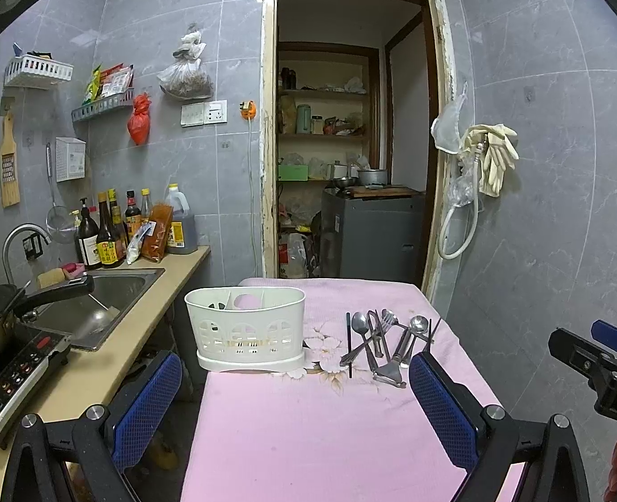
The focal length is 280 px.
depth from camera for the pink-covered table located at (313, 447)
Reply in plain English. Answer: The pink-covered table located at (313, 447) appears at a camera distance of 0.286 m.
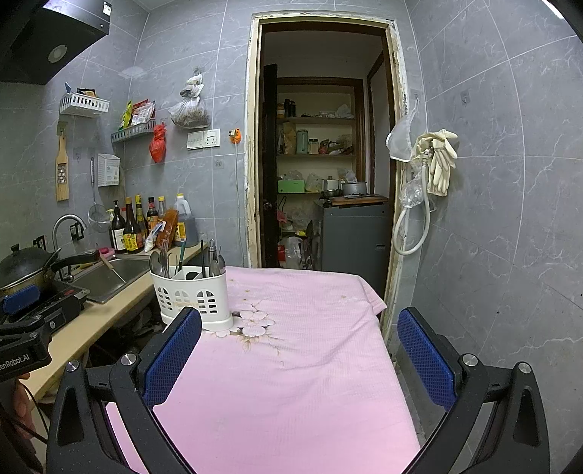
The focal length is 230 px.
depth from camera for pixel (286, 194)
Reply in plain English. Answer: Pixel (286, 194) appears at a camera distance of 2.334 m.
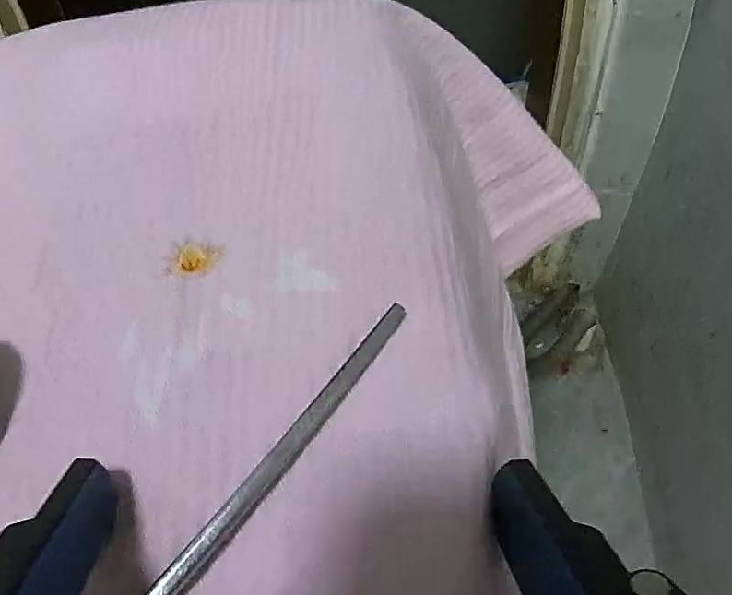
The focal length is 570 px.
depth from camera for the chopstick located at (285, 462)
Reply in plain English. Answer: The chopstick located at (285, 462) appears at a camera distance of 0.105 m.
